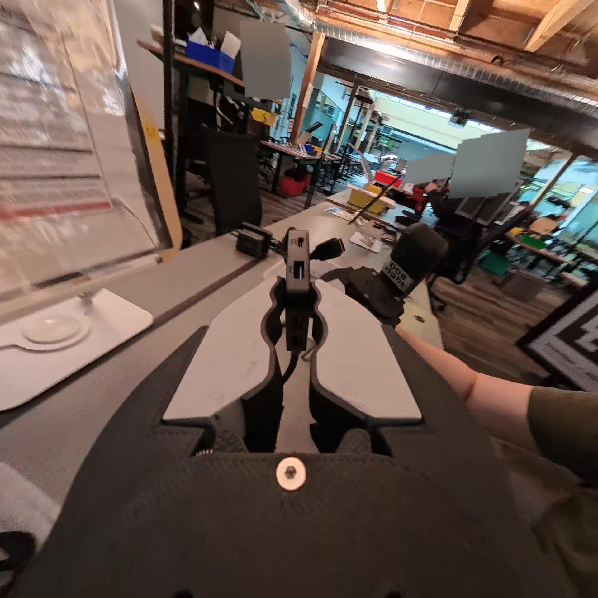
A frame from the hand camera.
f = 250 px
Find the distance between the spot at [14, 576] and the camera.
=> approximately 7.9 inches
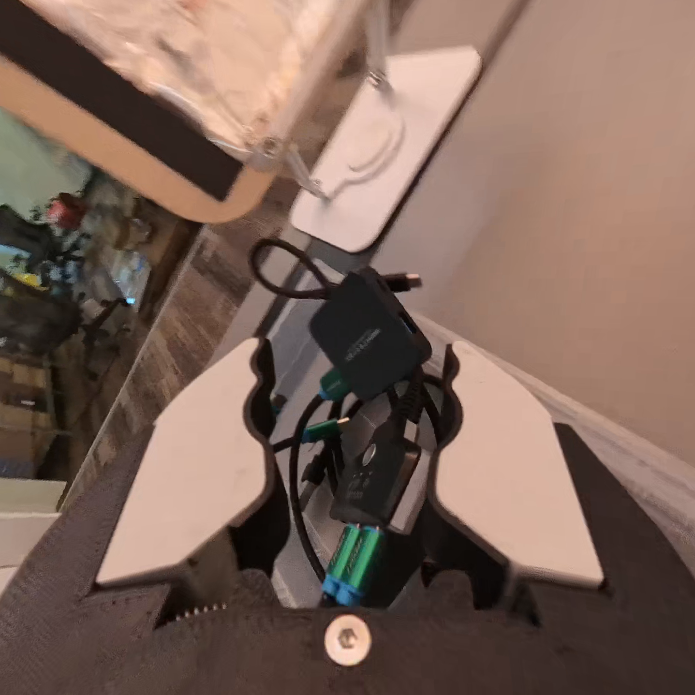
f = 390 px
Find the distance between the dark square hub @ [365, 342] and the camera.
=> approximately 8.3 inches
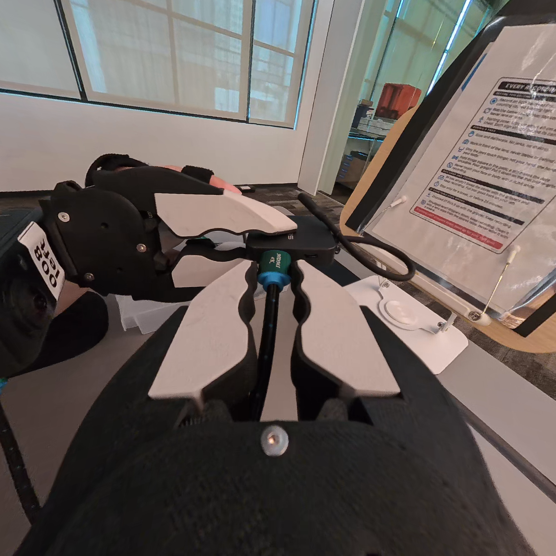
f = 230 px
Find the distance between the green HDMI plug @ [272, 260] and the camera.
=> approximately 5.6 inches
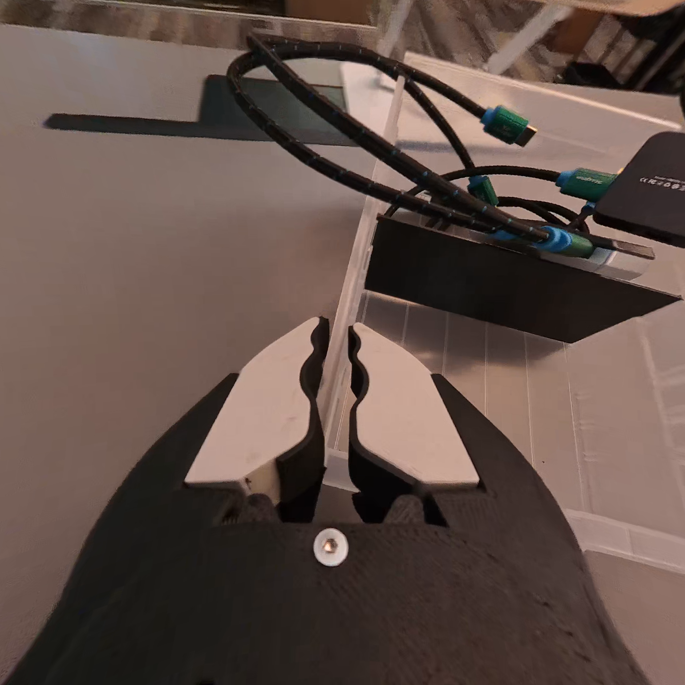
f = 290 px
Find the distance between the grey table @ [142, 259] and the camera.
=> approximately 9.2 inches
